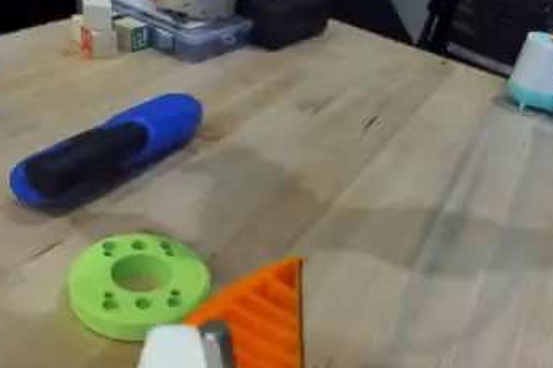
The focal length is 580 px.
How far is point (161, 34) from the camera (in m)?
0.703
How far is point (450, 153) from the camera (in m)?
0.655
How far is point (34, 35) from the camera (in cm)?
68.6
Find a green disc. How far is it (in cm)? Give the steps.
Location: (137, 274)
Edge pixels: (74, 314), (193, 252)
Size in pixels = √((193 − 74)² + (314 − 252)²) = 134 px
Actual size ≈ 8.6 cm
Depth = focal length × actual size ÷ size in pixels = 580 × 8.6 ÷ 134 = 37.2 cm
